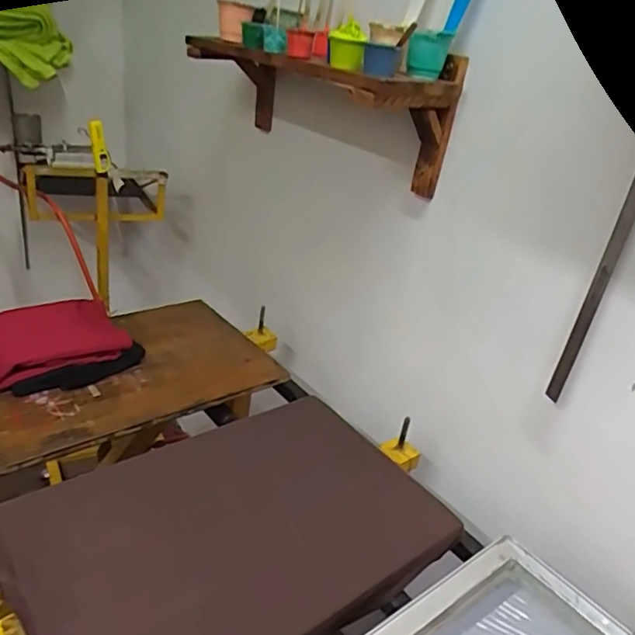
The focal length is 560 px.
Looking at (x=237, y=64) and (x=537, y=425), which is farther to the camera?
(x=237, y=64)

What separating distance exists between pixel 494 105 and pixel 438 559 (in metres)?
0.846

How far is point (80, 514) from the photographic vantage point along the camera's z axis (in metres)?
0.831

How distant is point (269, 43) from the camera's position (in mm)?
1136

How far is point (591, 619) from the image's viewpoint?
0.788 m

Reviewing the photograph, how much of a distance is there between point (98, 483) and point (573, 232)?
121.1cm

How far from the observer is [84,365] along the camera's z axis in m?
1.129

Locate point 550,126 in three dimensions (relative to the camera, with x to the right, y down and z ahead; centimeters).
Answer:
(50.9, -41.8, 123.1)

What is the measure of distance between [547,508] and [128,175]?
1.535 meters

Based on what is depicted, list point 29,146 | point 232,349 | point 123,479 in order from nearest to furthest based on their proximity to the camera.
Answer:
point 123,479, point 232,349, point 29,146

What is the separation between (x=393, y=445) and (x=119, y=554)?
55.0 cm

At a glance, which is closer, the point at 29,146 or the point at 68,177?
the point at 68,177

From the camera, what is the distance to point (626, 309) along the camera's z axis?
0.844 m

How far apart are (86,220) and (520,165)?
4.250ft

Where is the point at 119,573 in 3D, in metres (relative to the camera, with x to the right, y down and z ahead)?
(-0.284, 0.366, 0.807)

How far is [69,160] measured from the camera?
2227 mm

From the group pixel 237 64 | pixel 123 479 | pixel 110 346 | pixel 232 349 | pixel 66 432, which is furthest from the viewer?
pixel 237 64

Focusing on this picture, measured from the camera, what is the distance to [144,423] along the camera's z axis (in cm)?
104.7

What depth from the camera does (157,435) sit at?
1387 mm

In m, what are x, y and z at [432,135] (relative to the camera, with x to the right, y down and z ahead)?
(0.213, -0.338, 1.047)

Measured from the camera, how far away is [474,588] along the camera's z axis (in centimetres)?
81.4

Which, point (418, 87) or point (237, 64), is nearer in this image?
point (418, 87)

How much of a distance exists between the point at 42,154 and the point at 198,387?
5.250 feet
